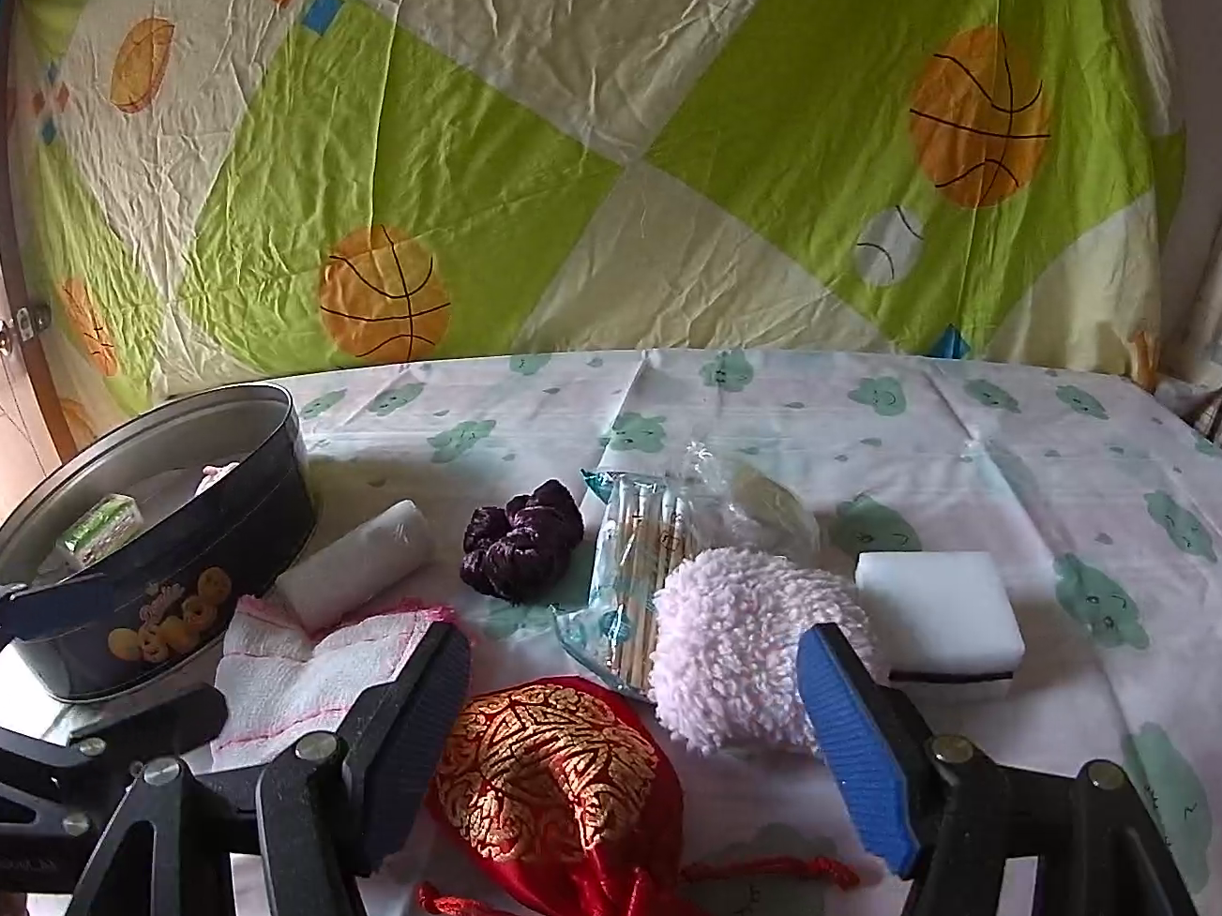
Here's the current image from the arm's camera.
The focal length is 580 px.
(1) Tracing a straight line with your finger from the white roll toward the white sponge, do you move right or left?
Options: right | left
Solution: right
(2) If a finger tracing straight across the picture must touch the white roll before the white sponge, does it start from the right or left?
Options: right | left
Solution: left
